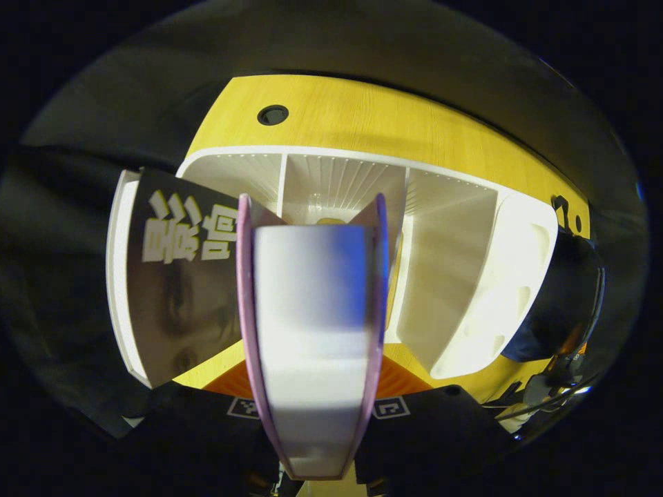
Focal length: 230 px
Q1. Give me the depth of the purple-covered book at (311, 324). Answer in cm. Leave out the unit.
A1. 6.6

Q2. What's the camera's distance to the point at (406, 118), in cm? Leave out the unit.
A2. 32.4

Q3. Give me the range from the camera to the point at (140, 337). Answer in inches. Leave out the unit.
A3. 3.3

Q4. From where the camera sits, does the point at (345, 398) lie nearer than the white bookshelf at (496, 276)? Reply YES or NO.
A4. YES

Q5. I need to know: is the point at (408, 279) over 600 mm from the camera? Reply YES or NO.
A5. NO

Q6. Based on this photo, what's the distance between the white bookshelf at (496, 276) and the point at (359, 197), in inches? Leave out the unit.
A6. 6.8

